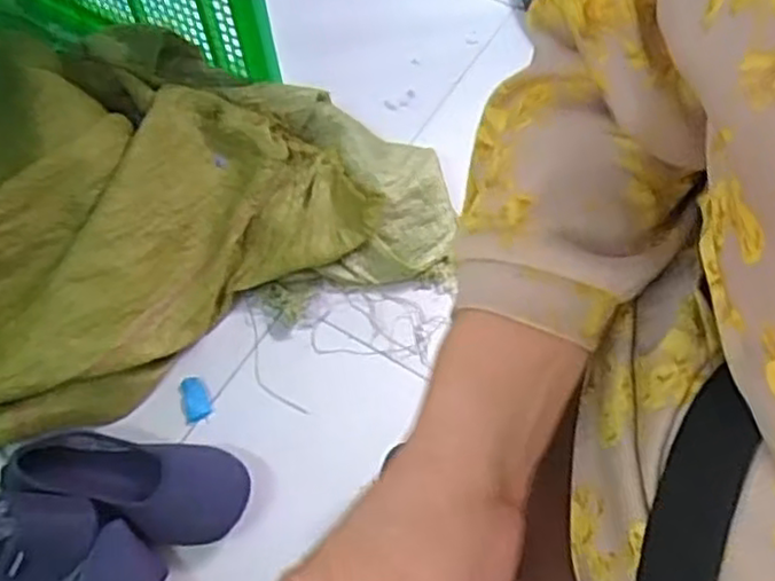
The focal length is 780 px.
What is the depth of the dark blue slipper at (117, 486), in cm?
79.8
